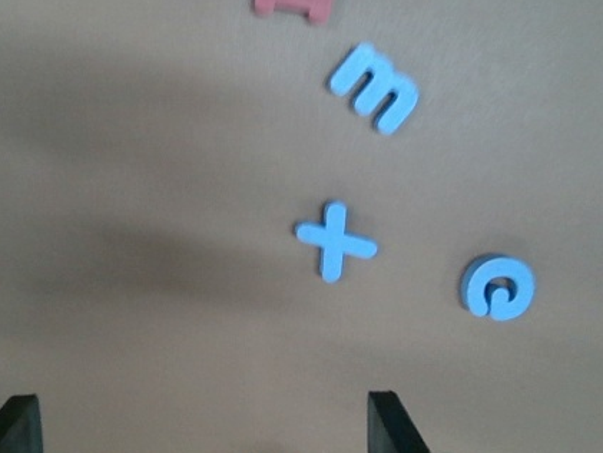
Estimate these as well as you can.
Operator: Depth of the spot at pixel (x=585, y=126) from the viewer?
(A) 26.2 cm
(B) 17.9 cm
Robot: A
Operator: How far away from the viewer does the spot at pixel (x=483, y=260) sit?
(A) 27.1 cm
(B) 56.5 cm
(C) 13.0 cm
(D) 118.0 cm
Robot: A
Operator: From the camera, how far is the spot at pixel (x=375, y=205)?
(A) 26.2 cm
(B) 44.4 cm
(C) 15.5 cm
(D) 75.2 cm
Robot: A
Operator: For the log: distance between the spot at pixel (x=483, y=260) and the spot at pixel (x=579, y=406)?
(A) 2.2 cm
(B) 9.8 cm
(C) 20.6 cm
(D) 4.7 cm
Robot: B
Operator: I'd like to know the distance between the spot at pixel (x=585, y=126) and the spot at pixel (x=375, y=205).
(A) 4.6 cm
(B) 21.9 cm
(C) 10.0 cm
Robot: C
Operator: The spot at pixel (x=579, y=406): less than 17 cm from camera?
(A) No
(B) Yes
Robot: A
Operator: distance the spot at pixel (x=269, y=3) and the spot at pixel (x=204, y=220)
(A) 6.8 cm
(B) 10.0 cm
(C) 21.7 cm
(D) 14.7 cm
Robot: B
